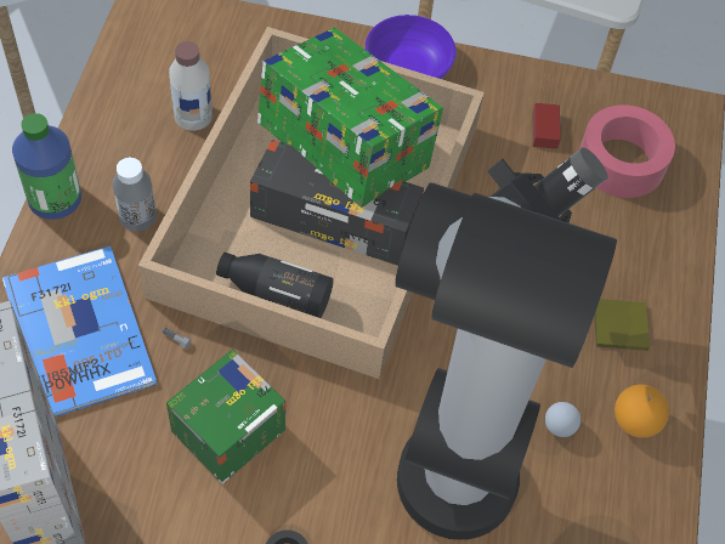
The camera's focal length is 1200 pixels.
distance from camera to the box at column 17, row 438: 103 cm
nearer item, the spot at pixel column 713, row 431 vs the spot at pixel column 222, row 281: the spot at pixel column 222, row 281
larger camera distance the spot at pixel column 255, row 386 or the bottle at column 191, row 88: the bottle at column 191, row 88
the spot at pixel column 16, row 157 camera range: 141 cm
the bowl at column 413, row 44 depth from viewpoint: 167 cm
